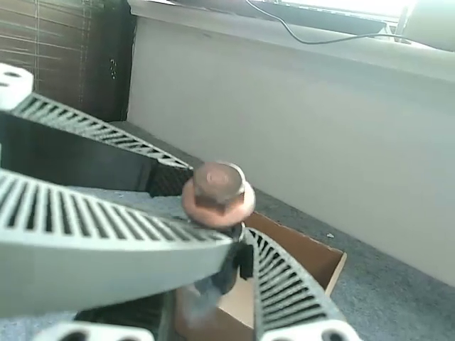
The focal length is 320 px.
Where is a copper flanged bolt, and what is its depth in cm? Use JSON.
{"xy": [218, 199], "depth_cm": 10.4}
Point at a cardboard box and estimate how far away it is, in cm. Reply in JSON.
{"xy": [229, 322], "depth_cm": 23.1}
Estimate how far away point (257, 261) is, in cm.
10.2
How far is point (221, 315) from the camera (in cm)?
23.5
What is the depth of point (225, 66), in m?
0.555
